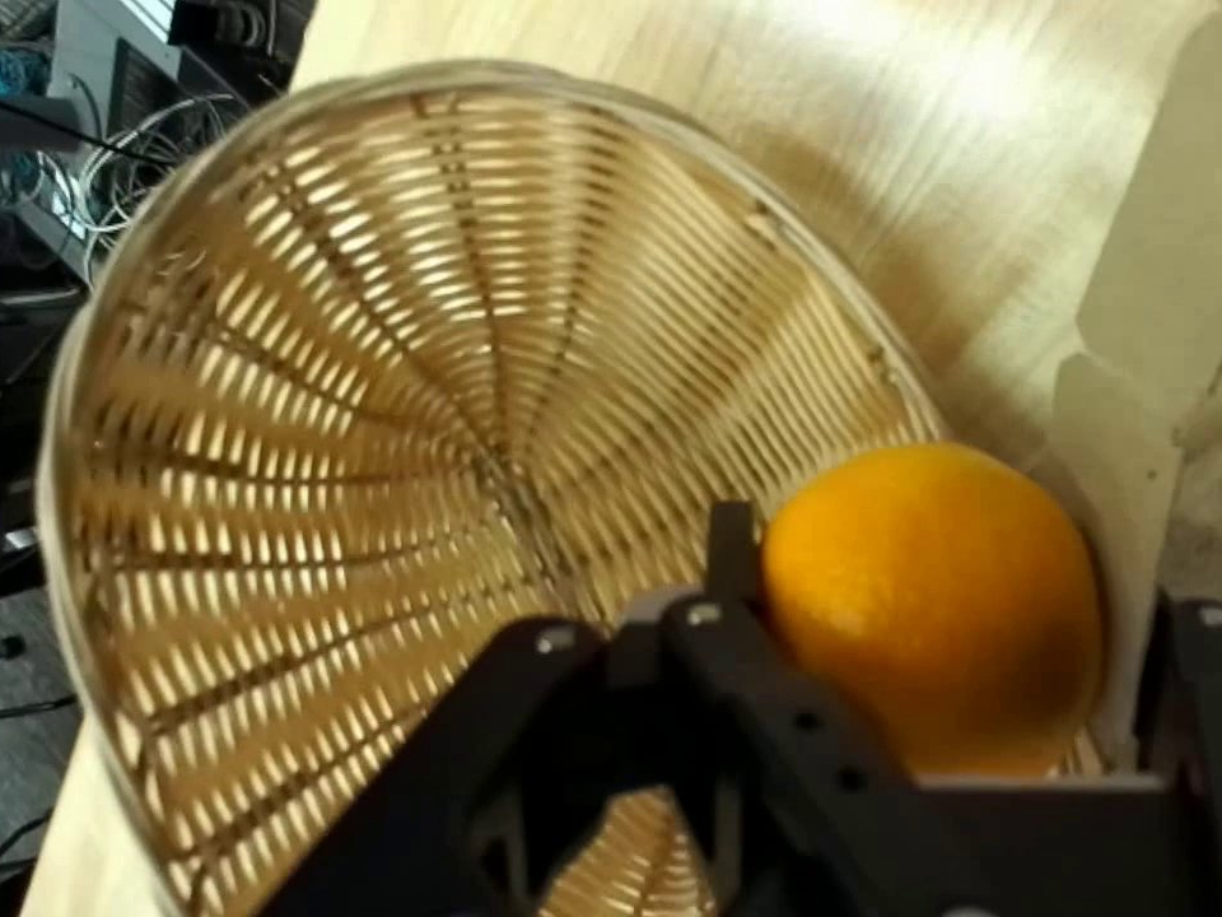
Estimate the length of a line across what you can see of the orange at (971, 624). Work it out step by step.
Physical size ≈ 5.2 cm
Edges: (816, 479), (1080, 726)
Size in the image = √((1080 − 816)² + (726 − 479)²) = 362 px
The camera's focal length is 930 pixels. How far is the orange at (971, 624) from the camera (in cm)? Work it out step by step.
Distance from the camera = focal length × physical size ÷ size in the image = 930 × 5.2 ÷ 362 = 13.4 cm
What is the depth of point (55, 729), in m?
2.59
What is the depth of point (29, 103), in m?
1.64
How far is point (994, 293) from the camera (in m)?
0.19
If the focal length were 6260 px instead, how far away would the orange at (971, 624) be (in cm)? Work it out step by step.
Distance from the camera = focal length × physical size ÷ size in the image = 6260 × 5.2 ÷ 362 = 89.9 cm
